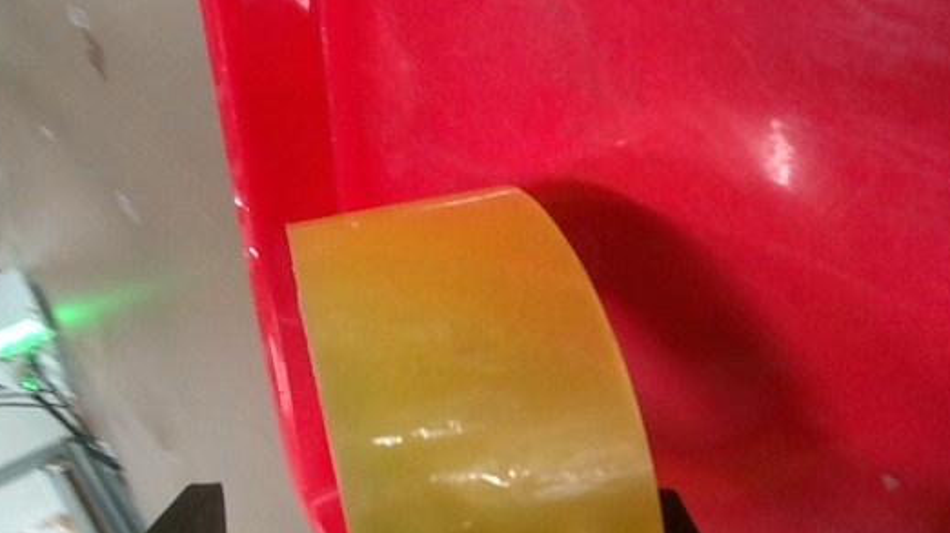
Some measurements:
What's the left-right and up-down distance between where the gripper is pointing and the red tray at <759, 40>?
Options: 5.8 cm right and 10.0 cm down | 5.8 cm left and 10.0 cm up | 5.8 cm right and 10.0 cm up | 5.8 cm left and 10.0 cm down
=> 5.8 cm right and 10.0 cm up
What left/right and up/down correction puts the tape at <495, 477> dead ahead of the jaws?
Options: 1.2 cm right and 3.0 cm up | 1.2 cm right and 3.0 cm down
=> 1.2 cm right and 3.0 cm up
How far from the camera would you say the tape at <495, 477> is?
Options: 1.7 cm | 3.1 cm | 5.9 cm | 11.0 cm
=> 11.0 cm
